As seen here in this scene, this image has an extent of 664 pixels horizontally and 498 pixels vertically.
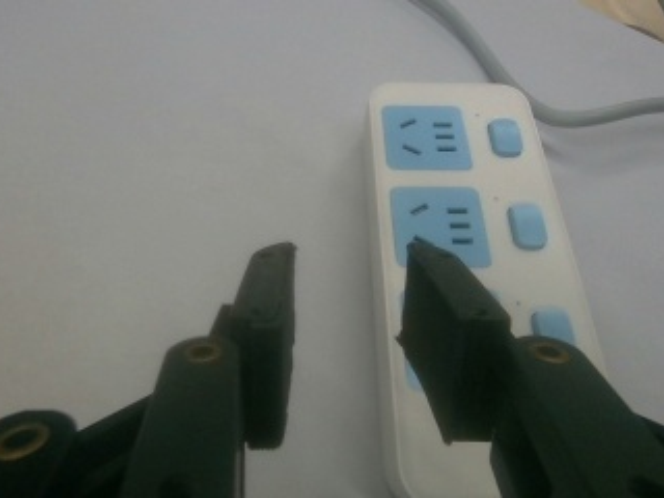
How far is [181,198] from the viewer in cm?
20.2

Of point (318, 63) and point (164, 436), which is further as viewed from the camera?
point (318, 63)

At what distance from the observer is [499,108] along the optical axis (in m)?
0.199

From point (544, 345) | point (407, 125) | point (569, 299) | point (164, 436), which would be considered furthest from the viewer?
point (407, 125)

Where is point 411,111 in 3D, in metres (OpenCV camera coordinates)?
(0.034, -0.059, 0.195)

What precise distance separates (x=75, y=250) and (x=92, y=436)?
5.97 inches

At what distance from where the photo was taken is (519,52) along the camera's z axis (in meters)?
0.258

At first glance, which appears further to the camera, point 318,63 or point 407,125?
point 318,63

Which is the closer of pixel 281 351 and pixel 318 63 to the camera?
pixel 281 351

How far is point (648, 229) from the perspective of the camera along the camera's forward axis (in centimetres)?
21.1

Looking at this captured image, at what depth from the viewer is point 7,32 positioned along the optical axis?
242 mm

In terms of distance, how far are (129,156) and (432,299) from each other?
17.9 centimetres

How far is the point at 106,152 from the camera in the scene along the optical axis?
21.1 cm

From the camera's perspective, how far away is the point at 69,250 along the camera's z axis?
7.37 inches

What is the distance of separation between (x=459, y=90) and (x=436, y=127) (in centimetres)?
2.6

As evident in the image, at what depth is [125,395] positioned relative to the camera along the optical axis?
0.163 m

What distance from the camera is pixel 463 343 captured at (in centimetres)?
7.4

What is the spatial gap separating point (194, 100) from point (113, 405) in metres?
0.150

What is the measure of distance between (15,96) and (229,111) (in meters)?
0.111

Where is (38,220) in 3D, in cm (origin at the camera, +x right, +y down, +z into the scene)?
(-13.0, -1.2, 19.2)

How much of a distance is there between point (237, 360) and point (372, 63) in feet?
0.715

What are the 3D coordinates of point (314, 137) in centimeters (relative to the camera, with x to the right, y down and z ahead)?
(-0.9, -5.5, 22.2)

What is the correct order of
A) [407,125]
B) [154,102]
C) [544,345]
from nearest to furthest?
[544,345], [407,125], [154,102]
